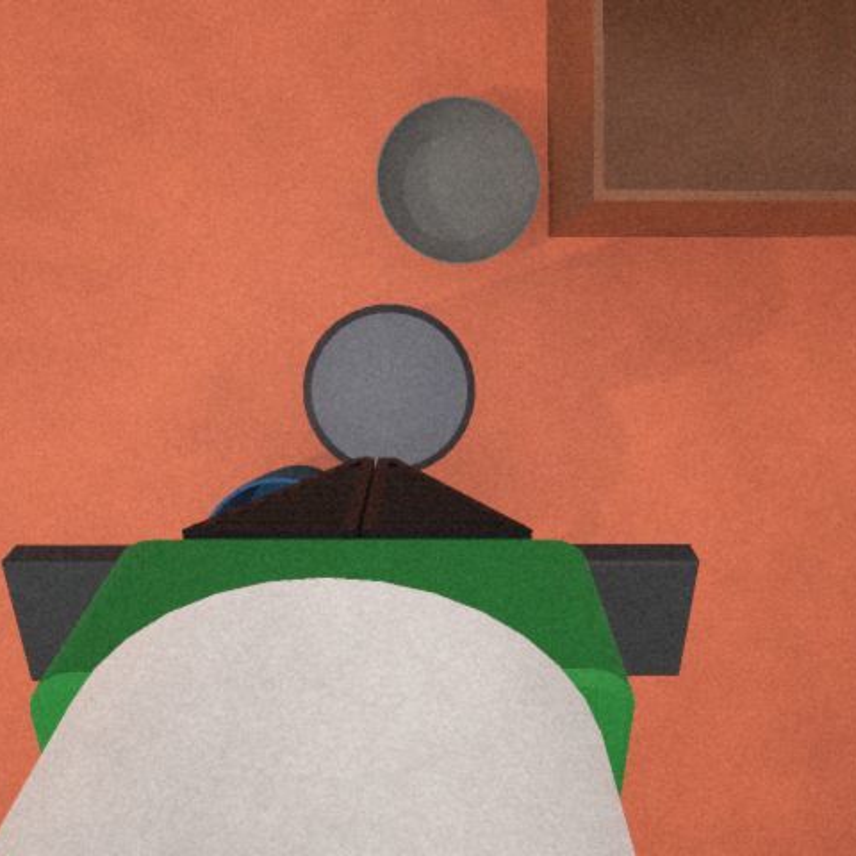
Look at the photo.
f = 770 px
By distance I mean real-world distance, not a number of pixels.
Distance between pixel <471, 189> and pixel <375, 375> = 15.9 cm
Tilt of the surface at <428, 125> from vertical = 44 deg
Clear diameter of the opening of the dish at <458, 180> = 8.6 cm
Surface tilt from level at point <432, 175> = 0 deg
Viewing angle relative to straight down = 5 deg
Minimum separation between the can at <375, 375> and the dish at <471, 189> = 3.6 cm
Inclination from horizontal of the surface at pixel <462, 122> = 45 deg
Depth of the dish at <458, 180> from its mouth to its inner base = 1.7 cm
